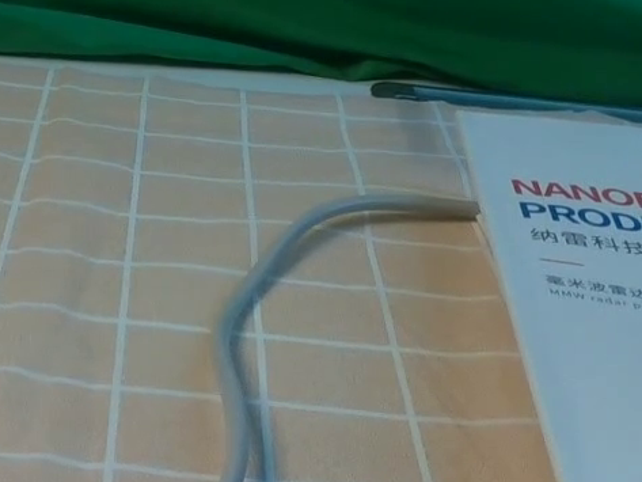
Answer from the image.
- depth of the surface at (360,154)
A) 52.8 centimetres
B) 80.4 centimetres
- A
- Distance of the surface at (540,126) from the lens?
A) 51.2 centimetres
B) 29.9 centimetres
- A
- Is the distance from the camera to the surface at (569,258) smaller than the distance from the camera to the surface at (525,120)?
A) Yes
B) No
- A
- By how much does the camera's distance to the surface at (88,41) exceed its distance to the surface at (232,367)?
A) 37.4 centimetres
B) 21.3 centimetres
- B
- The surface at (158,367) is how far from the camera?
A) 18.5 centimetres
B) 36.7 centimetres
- B
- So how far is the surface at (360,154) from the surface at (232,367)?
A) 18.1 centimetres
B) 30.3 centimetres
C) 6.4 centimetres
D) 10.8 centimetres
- A
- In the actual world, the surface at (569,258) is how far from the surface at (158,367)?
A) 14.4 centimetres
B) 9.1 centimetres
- A
